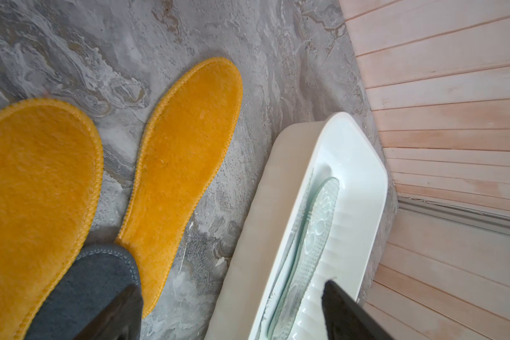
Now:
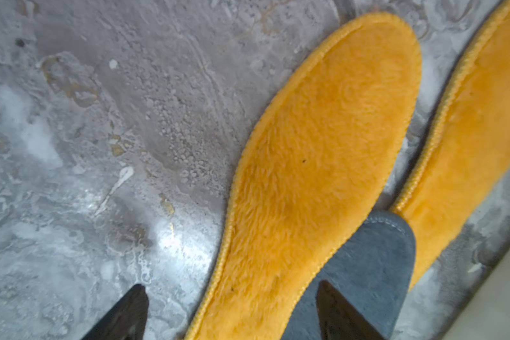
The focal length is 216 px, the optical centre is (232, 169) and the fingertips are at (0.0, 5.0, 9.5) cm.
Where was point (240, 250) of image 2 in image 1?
out of view
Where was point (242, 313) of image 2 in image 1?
out of view
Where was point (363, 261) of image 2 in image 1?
[89, 289]
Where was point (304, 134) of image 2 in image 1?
out of view
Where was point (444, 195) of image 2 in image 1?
[155, 220]
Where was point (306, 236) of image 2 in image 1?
[3, 286]
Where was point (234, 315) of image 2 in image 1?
out of view
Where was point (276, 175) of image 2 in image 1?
out of view
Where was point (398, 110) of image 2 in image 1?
[83, 168]
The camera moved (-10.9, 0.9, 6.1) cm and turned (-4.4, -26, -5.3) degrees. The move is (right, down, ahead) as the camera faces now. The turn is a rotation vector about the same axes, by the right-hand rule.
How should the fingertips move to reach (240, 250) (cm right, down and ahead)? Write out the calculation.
Match in image 1: out of view, so can't triangulate
Estimated depth ≈ 11.3 cm
Right of the camera ≈ 0.4 cm
Down from the camera ≈ 3.9 cm
From the fingertips = (right, down, depth) - fingertips = (0.4, 3.9, 11.3) - (0.0, 5.0, 9.5) = (0.4, -1.1, 1.8) cm
Between the fingers? no
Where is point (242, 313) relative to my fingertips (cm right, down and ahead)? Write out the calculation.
Match in image 1: out of view, so can't triangulate
Estimated depth ≈ 12.3 cm
Right of the camera ≈ 0.6 cm
Down from the camera ≈ 7.7 cm
From the fingertips = (right, down, depth) - fingertips = (0.6, 7.7, 12.3) - (0.0, 5.0, 9.5) = (0.6, 2.7, 2.8) cm
Between the fingers? no
